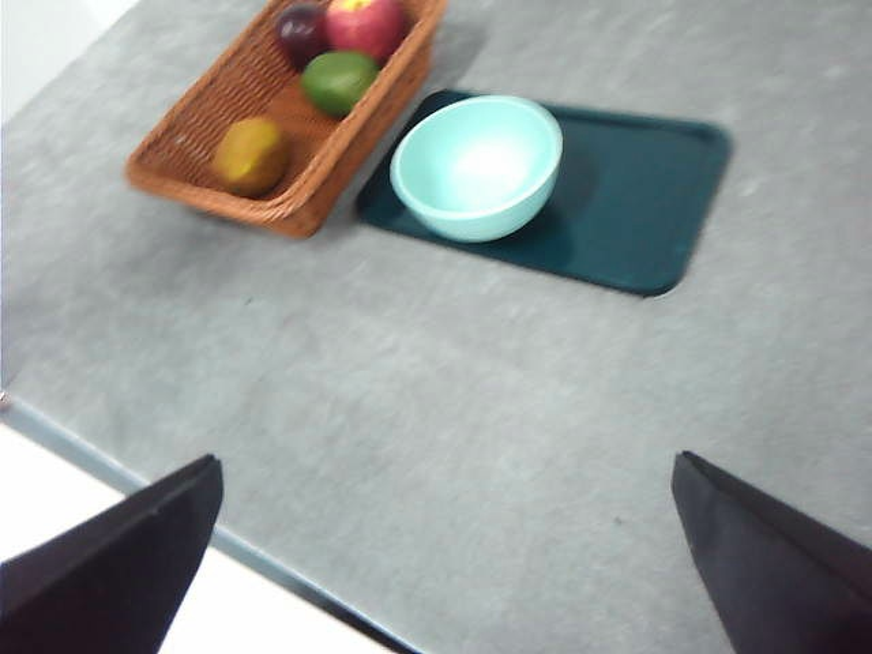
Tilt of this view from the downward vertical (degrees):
35
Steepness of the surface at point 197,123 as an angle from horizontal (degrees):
71
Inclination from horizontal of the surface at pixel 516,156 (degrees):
51
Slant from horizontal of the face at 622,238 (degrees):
2
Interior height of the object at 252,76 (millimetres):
52
